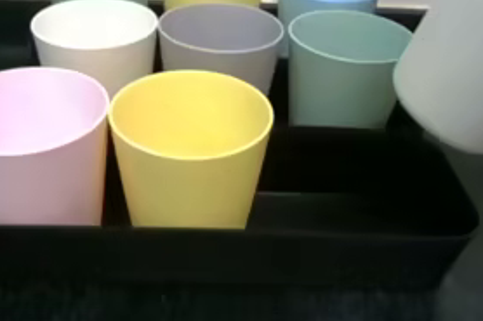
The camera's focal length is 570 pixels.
**Question:** nearer the camera? the yellow cup at pixel [191, 117] or the mint cup at pixel [346, 42]
Use a full sentence.
**Answer:** Checking the yellow cup at pixel [191, 117] against the mint cup at pixel [346, 42], the one with less depth is the yellow cup.

**Question:** In terms of depth, which comes first from the camera: the black tray at pixel [374, 193] or the pink cup at pixel [21, 118]? Use a full sentence.
**Answer:** Depth-wise, of the black tray at pixel [374, 193] and the pink cup at pixel [21, 118], the nearer is the pink cup.

**Question:** Would you mind estimating how wide the yellow cup at pixel [191, 117] is? Use a full sentence.
**Answer:** The breadth of the yellow cup at pixel [191, 117] is about 6.5 cm.

